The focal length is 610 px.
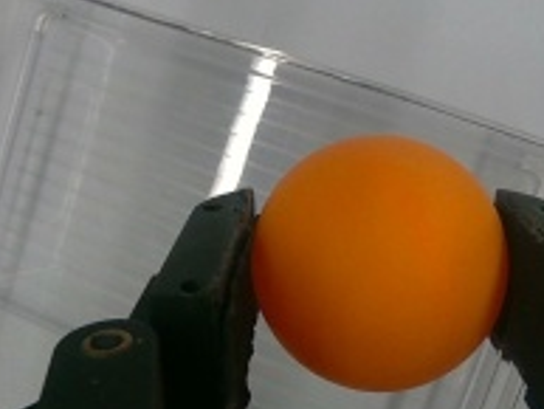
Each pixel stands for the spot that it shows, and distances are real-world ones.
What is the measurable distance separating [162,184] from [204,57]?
6.4 cm

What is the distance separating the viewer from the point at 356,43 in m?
0.27

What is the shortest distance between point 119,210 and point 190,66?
8.0cm

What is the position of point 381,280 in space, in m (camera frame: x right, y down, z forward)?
(0.013, 0.009, 0.074)

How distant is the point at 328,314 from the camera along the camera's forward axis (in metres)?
0.08

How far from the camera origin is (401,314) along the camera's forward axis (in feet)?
0.24

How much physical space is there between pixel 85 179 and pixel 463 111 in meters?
0.19

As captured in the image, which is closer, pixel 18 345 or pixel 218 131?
pixel 218 131

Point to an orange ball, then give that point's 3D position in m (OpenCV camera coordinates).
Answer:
(379,266), at (0.013, 0.008, 0.074)

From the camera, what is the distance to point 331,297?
0.247 feet

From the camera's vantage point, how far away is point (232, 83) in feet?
0.95

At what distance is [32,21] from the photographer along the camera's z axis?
0.32 m

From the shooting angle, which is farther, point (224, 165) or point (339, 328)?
point (224, 165)

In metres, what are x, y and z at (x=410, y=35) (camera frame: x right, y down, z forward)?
(0.060, -0.074, 0.263)

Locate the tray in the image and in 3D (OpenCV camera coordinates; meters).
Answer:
(9, 184), at (-0.137, -0.010, 0.334)

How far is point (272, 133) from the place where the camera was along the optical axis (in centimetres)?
28.4

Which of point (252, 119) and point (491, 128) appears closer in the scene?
point (491, 128)

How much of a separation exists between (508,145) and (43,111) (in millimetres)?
230

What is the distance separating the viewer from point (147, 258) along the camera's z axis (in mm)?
309
